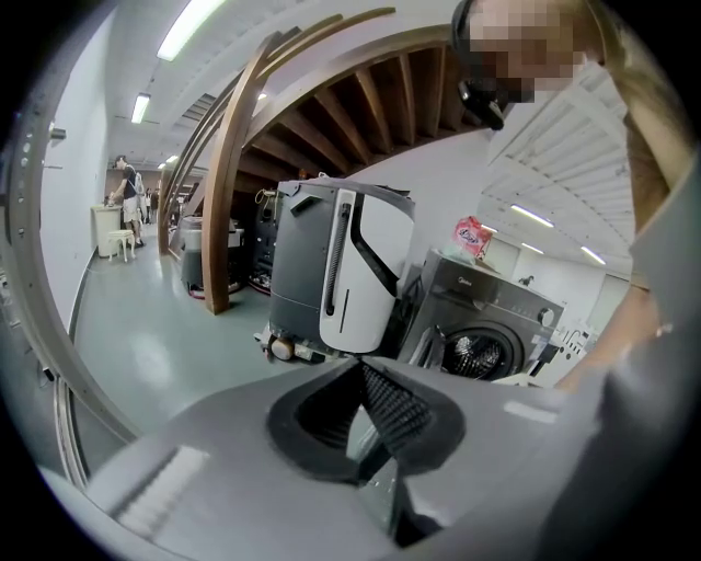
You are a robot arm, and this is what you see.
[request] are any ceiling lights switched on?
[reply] Yes, several ceiling lights are on.
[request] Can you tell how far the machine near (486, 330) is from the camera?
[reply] 19.3 inches.
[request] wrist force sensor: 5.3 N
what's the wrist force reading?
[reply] 5.3 N
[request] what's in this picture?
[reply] A fisheye view from a gripper with black ribbed fingers shows a grey and white wheeled machine, a front-loading washer and a wooden staircase in a bright indoor space, with a person leaning in at the right.
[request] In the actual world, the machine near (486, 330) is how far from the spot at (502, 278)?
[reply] 7.7 inches.
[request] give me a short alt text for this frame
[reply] Fisheye gripper view of a room with a wheeled machine, a washing machine and wooden stairs.
